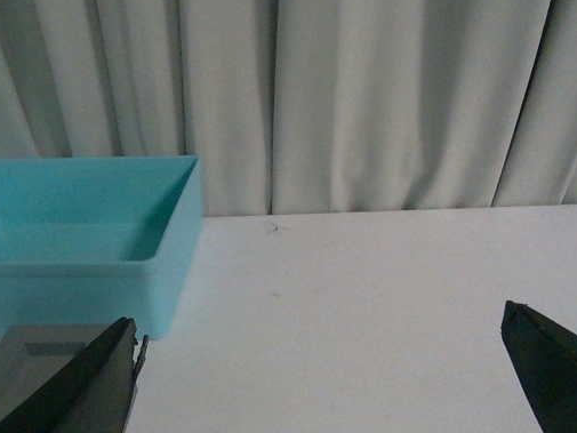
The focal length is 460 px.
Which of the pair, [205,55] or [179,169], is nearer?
[205,55]

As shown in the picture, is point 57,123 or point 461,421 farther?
point 57,123

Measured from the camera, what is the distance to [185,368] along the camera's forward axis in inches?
16.42

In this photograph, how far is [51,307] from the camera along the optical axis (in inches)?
16.37

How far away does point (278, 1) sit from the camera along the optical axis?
1.693 feet

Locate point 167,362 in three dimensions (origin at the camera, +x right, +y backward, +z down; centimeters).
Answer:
(-11.4, -42.2, 13.8)

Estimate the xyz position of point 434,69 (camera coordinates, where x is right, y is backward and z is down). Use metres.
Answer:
(0.178, -0.562, -0.180)

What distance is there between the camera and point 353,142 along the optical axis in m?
0.610

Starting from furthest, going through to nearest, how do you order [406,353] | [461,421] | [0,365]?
1. [406,353]
2. [461,421]
3. [0,365]

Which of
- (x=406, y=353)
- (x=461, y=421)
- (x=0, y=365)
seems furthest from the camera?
(x=406, y=353)

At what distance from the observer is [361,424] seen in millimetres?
371

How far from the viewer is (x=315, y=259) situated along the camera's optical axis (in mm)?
565

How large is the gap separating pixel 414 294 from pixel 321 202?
0.199m

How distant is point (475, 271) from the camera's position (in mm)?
547

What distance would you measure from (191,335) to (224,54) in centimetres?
32.0

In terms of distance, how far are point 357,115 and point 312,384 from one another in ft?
1.117

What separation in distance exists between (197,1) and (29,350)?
38.2 centimetres

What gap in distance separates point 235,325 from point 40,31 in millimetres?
406

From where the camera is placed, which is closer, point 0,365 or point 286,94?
point 0,365

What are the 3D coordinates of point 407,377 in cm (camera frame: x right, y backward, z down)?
(10.6, -41.3, 14.5)

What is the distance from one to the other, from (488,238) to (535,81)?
0.655ft

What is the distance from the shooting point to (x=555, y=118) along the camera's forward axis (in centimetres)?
58.3

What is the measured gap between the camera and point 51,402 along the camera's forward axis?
7.0 cm
